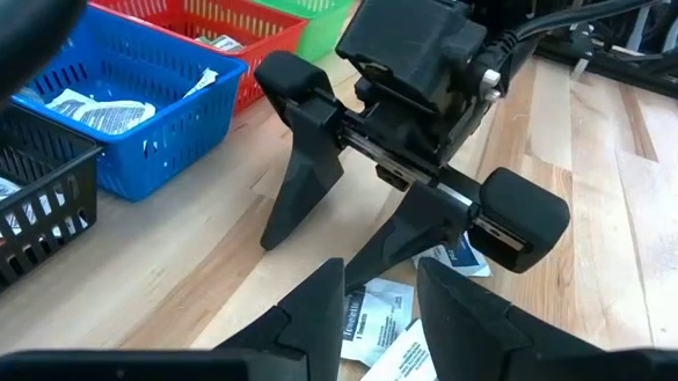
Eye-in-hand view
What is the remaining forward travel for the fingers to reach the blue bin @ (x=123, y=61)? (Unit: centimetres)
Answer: Roughly 21.2 centimetres.
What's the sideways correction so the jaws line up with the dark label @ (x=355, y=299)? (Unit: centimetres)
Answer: Left 0.7 centimetres.
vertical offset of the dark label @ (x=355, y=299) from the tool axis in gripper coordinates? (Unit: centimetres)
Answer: Down 5.8 centimetres.
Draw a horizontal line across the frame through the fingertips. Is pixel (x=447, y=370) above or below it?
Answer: Below.
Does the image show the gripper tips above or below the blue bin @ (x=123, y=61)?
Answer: Below.
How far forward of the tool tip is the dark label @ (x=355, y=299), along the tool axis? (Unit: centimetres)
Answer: Roughly 7.8 centimetres.
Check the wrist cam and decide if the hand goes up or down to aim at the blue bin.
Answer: Up.
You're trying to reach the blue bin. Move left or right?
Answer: Left.
